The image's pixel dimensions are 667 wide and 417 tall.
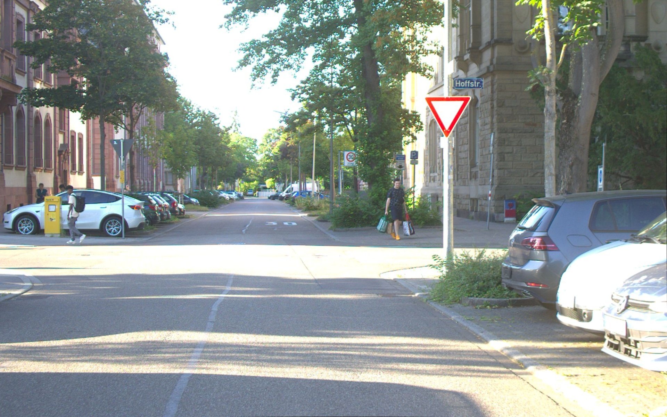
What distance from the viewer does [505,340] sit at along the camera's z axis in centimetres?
1217

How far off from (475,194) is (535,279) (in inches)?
1565

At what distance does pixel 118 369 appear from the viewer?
33.4ft

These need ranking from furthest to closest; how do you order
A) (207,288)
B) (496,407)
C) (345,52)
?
1. (345,52)
2. (207,288)
3. (496,407)

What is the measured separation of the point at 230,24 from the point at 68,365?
37213mm

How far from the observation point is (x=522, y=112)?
152 feet

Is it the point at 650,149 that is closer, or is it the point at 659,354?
the point at 659,354

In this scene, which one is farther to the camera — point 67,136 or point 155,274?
point 67,136

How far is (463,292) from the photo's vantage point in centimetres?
1610

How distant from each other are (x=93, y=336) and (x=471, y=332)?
412 cm

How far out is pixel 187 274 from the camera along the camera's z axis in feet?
70.4

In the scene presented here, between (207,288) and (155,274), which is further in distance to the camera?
(155,274)

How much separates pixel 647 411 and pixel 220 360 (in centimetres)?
395

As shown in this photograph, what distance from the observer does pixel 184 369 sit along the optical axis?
10012mm

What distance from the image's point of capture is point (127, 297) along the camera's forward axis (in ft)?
55.9

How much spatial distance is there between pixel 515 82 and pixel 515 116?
133 centimetres

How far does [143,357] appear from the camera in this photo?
10.9 meters

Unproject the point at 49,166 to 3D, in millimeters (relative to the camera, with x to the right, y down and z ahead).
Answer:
(-13788, -1814, 58226)

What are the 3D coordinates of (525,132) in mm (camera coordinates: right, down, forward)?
(7564, -2792, 46371)

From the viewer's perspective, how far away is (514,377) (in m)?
9.85

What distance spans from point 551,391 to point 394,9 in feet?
103

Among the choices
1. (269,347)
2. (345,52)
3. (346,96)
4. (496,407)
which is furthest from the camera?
(346,96)

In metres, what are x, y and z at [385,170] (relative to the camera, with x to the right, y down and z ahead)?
(2.05, -1.28, 45.27)
